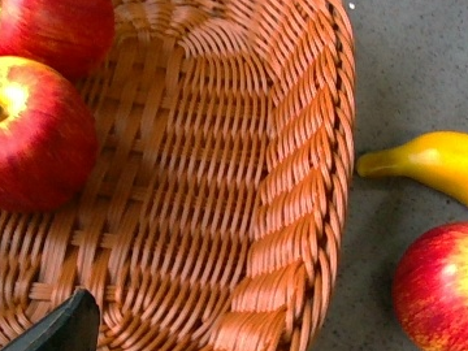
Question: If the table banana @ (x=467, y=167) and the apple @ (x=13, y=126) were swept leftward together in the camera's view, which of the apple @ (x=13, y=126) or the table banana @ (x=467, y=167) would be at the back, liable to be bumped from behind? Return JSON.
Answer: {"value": "the table banana"}

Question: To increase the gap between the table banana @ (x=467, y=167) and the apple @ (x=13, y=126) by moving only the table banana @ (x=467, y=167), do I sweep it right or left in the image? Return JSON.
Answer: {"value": "right"}

